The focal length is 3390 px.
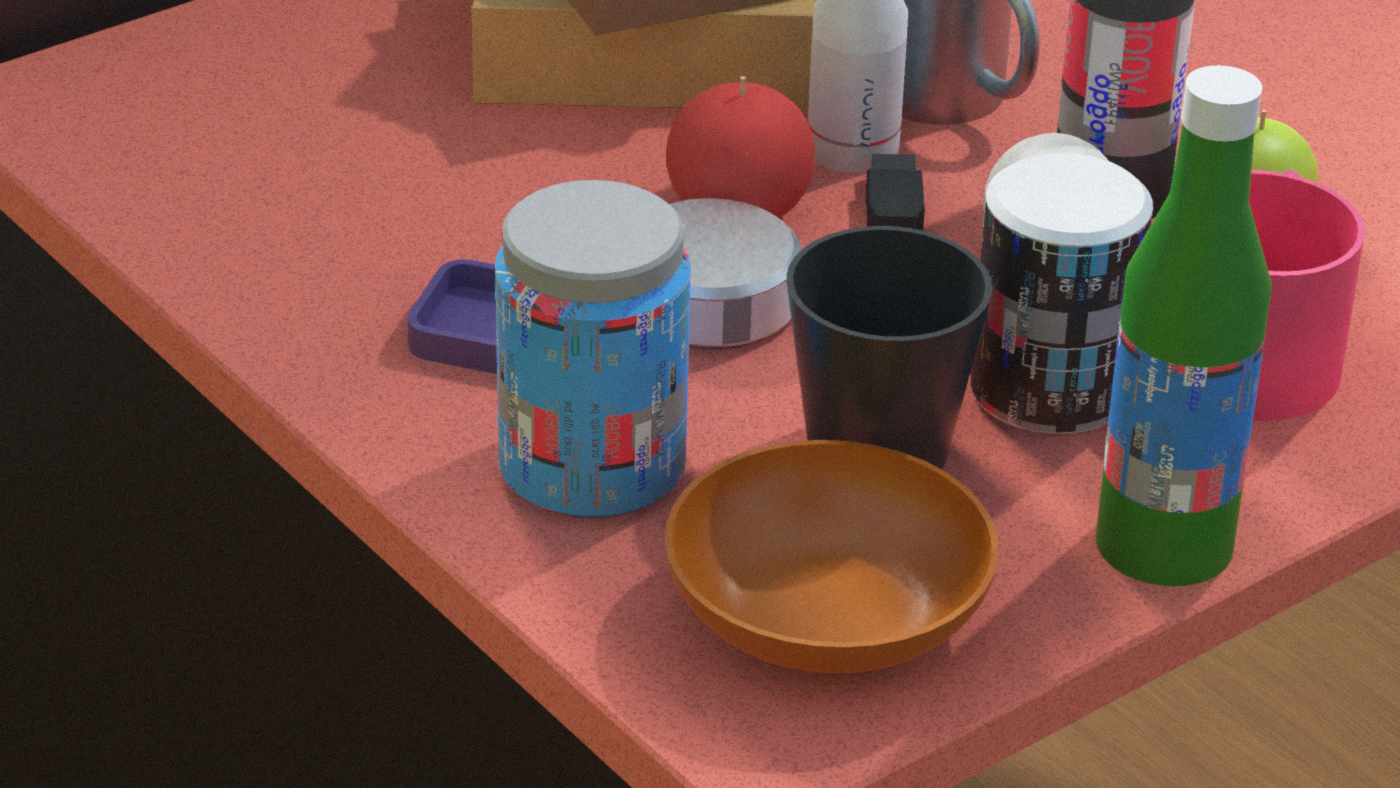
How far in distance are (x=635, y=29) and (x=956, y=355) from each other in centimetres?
35.8

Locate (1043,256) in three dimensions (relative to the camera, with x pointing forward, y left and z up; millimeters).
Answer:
(1480, -150, 60)

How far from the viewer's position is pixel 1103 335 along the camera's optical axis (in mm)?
1506

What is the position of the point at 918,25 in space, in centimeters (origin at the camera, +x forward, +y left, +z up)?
(172.8, -11.1, 18.8)

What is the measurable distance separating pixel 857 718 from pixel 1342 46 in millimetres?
625

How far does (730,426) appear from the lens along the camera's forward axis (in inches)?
60.60

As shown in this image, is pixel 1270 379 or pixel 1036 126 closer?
pixel 1270 379

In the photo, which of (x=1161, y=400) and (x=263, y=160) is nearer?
(x=1161, y=400)

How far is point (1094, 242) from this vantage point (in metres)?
1.475

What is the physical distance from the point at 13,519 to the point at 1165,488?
31.89 inches

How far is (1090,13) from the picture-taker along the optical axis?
5.331 feet

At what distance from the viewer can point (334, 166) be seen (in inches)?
67.41

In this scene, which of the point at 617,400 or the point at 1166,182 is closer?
the point at 617,400

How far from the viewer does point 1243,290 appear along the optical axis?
1372 millimetres

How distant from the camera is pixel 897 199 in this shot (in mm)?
1668

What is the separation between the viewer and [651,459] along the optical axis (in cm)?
146.7

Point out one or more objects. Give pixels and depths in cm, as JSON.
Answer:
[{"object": "bottle", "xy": [1189, 352], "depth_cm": 138.1}, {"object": "cup", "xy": [885, 371], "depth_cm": 145.0}]

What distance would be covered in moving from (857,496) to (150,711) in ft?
2.578
